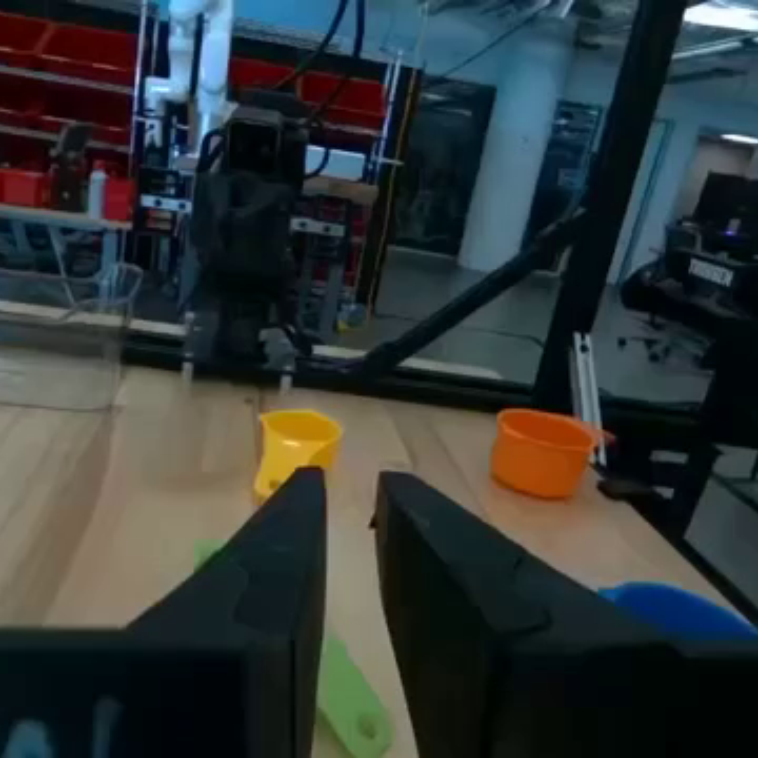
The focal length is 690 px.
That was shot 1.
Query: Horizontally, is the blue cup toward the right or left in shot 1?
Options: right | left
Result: right
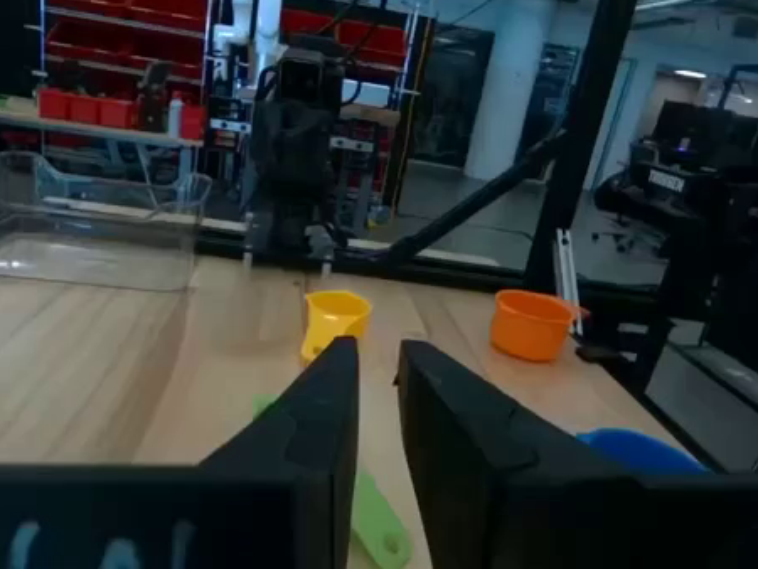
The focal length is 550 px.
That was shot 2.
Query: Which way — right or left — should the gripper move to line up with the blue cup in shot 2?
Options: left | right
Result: right
